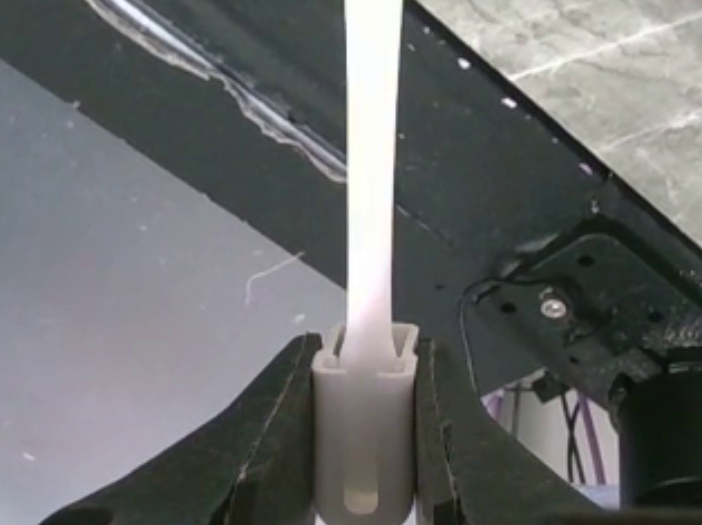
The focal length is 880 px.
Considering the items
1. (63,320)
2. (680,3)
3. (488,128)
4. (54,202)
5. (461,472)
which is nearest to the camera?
(461,472)

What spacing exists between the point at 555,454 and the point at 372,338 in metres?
0.31

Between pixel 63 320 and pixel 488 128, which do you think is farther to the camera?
pixel 63 320

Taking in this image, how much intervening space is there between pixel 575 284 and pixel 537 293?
0.052 feet

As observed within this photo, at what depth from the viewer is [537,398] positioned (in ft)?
1.29

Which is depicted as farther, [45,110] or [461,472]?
[45,110]

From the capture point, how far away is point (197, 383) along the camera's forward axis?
437mm

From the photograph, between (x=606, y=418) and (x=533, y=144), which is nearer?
(x=533, y=144)

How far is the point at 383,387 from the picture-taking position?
0.413ft

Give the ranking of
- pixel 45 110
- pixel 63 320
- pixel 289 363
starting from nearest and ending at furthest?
1. pixel 289 363
2. pixel 45 110
3. pixel 63 320

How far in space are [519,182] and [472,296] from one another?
0.201ft

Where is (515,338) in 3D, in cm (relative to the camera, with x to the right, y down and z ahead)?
(6.9, 3.2, 36.5)

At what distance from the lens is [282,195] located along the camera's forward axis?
1.099 ft

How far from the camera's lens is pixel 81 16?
29.6cm

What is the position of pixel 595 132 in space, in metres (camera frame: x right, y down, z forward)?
(0.083, -0.044, 0.292)

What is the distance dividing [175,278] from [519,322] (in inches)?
5.81

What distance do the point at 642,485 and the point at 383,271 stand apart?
0.23 meters

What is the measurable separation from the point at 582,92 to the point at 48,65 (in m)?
0.18

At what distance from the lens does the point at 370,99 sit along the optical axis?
0.392 feet

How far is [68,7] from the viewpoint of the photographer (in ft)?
0.96

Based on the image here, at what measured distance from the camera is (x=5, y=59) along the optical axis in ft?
1.03

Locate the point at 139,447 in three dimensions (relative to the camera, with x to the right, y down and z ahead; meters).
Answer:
(-0.115, 0.102, 0.490)

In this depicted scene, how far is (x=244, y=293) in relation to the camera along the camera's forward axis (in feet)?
1.25
